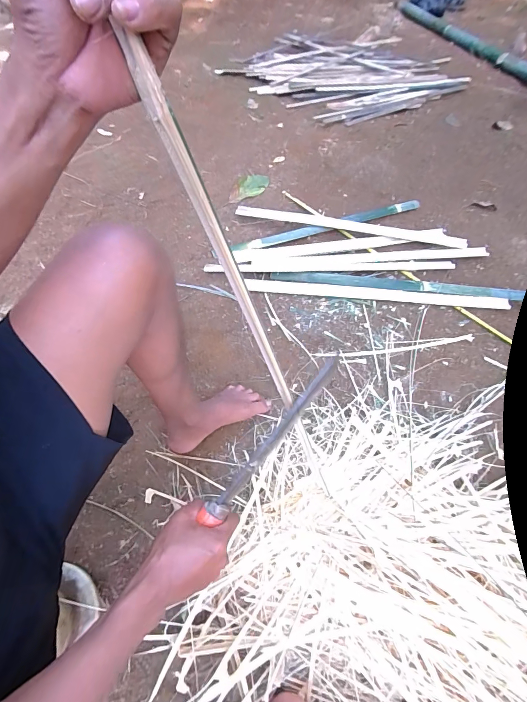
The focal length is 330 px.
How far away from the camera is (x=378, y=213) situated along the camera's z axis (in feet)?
3.584

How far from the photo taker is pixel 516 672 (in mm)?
483

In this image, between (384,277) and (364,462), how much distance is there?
21.79 inches

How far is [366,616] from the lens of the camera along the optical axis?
0.518 metres

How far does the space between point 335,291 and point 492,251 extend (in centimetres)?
53.0

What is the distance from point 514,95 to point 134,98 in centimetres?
213.0

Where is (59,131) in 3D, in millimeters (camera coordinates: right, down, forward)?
(-140, -150, 226)

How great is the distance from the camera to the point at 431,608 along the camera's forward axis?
50.9 cm

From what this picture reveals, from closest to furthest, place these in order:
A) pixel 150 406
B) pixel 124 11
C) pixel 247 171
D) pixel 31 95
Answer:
pixel 124 11 < pixel 31 95 < pixel 150 406 < pixel 247 171

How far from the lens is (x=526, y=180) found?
1.213 metres

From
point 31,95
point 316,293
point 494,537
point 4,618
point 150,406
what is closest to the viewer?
point 31,95

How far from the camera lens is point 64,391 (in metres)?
0.346

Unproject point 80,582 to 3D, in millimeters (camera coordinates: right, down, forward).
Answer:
(-314, 398, 565)

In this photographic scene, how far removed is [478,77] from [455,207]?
3.587ft

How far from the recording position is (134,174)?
1.286m

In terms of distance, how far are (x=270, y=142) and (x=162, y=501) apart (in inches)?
56.80

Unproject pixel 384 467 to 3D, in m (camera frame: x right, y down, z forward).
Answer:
(0.241, 0.233, 0.655)

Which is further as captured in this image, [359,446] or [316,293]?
[316,293]

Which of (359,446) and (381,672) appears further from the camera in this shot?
(359,446)

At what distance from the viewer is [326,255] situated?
1.019m

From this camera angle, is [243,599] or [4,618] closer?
[4,618]

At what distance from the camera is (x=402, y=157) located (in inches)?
50.27

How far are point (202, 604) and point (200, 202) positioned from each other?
599mm
